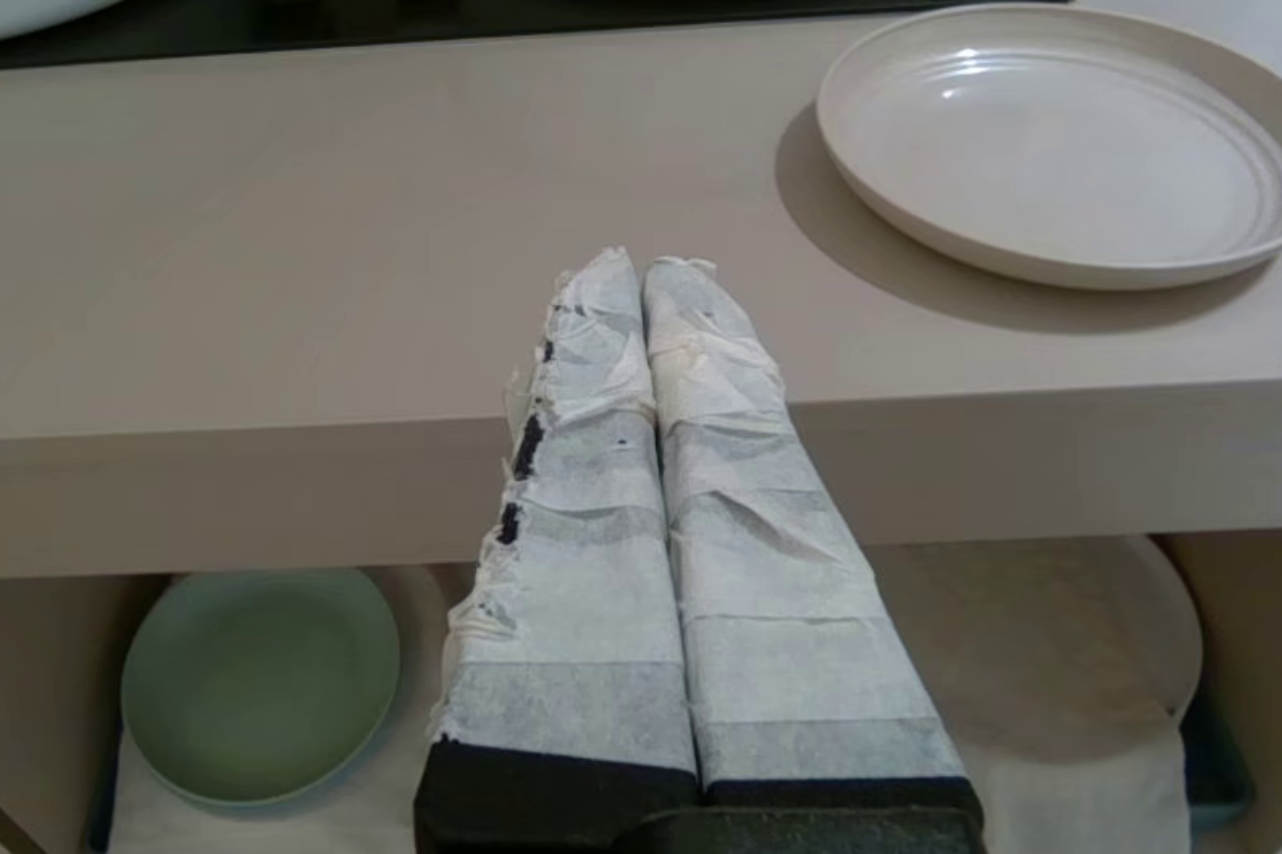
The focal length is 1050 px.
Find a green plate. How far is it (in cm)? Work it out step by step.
Location: (260, 677)
Endpoints: (121, 693), (395, 684)
Apparent size = √((395 - 121)² + (693 - 684)²) = 274 px
Physical size ≈ 19.5 cm
Distance = focal length × physical size / apparent size = 1050 × 19.5 / 274 = 74.7 cm
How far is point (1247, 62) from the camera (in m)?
0.452
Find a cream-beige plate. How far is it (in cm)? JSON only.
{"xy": [1071, 144], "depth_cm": 46.0}
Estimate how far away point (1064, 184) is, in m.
0.441
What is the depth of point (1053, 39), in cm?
50.7
